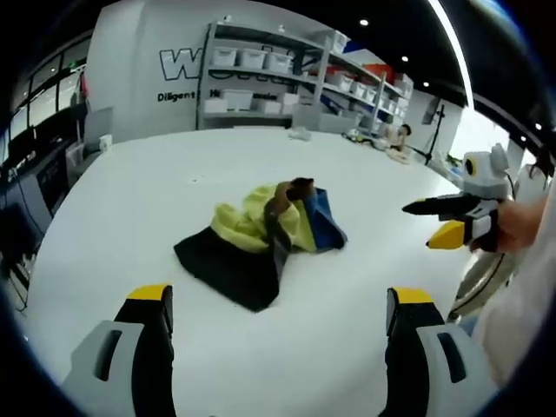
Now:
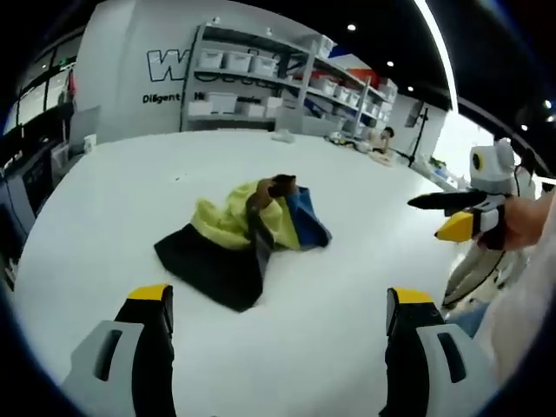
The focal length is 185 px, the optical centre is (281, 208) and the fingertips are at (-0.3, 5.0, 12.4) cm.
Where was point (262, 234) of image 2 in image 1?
[280, 238]
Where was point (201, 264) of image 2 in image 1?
[220, 266]
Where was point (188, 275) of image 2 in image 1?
[208, 277]
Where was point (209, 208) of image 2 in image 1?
[228, 211]
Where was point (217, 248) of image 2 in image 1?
[236, 250]
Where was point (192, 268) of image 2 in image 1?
[211, 270]
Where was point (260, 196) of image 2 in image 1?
[278, 201]
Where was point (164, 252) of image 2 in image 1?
[184, 254]
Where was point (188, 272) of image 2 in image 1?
[208, 273]
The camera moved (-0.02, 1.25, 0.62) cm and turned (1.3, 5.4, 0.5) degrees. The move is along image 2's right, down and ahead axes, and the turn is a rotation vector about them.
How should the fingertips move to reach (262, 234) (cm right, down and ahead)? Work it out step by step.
Same point in image 1: (280, 238)
Lens distortion: small
With the camera's turn undone = (280, 238) rotated by (-1.3, -5.4, -0.5) degrees = (263, 243)
Disparity in y = 243 - 234 = 9 px, too small to triangulate
Estimated depth ≈ 23.5 cm
Right of the camera = (x - centre x) * depth / focal length = (262 - 281) * 23.5 / 185 = -2.4 cm
Down from the camera = (y - centre y) * depth / focal length = (234 - 208) * 23.5 / 185 = 3.3 cm
Offset = (right, down, depth) - fingertips = (-2.4, 3.3, 23.5) - (-0.3, 5.0, 12.4) = (-2.1, -1.7, 11.1) cm
If I closed now, would that point be between the fingertips? no
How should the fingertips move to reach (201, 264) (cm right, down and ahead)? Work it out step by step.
Same point in image 1: (220, 266)
Lens distortion: too large to triangulate
Estimated depth ≈ 21.8 cm
Right of the camera ≈ -10.6 cm
Down from the camera ≈ 7.3 cm
Offset = (right, down, depth) - fingertips = (-10.6, 7.3, 21.8) - (-0.3, 5.0, 12.4) = (-10.3, 2.3, 9.4) cm
If I closed now, would that point be between the fingertips? no
